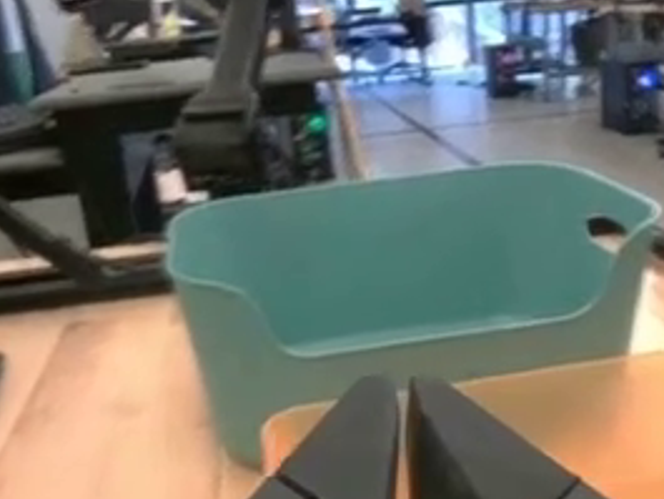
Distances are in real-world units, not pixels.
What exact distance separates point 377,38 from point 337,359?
503.6cm

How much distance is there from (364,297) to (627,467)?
9.49 inches

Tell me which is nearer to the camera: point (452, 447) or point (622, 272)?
point (452, 447)

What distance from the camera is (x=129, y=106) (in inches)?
45.46

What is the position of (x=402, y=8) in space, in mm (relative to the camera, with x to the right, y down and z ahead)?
(450, -1537, 5226)

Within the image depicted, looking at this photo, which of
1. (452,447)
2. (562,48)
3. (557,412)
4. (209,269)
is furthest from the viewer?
(562,48)

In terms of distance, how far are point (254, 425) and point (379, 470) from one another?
0.366m

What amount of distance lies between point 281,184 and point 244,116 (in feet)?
0.352

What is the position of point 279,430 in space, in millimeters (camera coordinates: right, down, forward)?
(-23, 81, 360)

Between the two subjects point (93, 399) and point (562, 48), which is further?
point (562, 48)

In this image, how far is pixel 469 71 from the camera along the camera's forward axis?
5330 mm

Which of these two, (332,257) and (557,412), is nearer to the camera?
(557,412)

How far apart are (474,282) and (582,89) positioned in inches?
201.20

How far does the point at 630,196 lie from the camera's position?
0.481 metres

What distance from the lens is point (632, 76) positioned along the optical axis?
4780 millimetres

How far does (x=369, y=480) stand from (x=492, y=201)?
0.536 meters

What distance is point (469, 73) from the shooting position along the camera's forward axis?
17.486 feet

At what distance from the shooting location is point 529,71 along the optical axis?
17.568 ft

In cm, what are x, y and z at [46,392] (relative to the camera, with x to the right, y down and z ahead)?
(-20.4, 10.2, 57.6)

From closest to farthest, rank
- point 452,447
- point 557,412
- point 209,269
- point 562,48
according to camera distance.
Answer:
1. point 452,447
2. point 557,412
3. point 209,269
4. point 562,48

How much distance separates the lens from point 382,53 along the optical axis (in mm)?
5257

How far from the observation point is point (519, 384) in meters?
0.393

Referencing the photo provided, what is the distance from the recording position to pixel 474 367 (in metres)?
0.428
